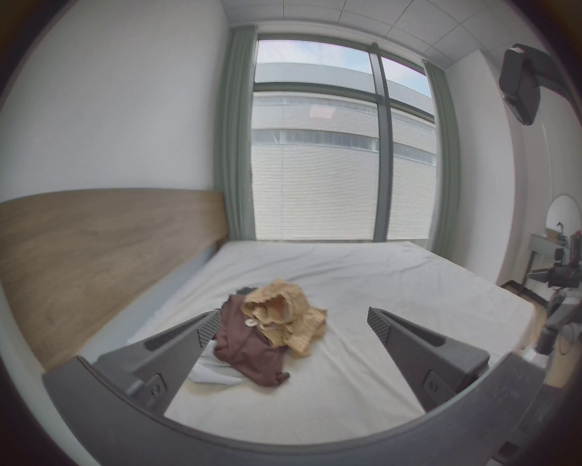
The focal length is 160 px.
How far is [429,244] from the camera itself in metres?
1.523

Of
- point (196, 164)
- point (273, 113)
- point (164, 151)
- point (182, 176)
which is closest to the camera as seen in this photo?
point (164, 151)

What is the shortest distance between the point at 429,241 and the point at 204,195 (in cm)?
238.9

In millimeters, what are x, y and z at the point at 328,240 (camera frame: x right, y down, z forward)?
(401, 79, 1661)

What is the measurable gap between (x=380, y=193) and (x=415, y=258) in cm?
81.4

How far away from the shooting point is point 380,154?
148.4cm

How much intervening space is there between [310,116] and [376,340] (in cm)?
183.4

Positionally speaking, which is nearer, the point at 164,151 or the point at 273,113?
the point at 164,151

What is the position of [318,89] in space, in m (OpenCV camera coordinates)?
(0.289, -1.510, 1.290)

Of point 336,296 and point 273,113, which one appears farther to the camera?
point 273,113

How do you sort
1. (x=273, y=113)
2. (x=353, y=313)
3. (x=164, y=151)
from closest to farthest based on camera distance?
(x=353, y=313) → (x=164, y=151) → (x=273, y=113)

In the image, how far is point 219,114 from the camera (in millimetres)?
1171

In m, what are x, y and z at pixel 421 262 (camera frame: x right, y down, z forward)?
(1.015, 0.232, 0.994)

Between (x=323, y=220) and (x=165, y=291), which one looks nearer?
(x=165, y=291)

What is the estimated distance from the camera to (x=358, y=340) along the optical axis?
43.0 centimetres

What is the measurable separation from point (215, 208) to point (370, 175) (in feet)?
5.189

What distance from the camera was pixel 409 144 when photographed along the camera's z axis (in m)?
1.382

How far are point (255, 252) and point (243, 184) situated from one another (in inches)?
24.26

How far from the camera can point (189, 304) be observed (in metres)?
0.537

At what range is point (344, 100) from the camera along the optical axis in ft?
4.467

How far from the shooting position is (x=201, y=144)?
1.022 m

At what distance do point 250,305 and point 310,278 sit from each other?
43.1 cm

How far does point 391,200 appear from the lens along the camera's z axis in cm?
147.9
